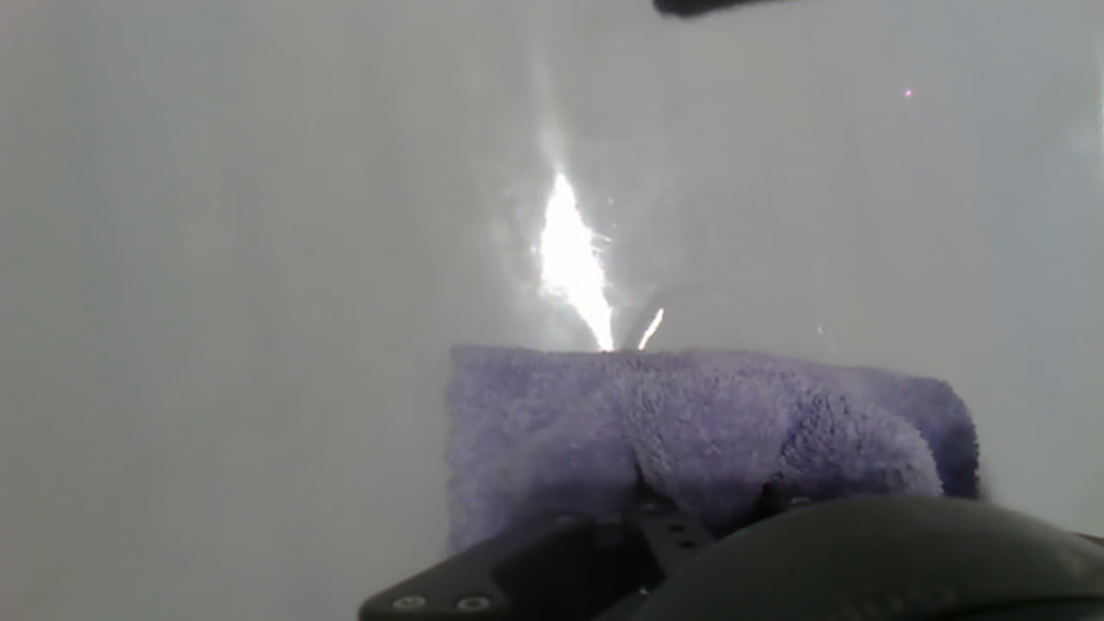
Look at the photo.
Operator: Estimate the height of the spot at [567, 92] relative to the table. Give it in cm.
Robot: 0.0 cm
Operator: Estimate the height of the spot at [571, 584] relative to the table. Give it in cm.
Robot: 10.6 cm
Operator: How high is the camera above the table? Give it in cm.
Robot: 23.4 cm
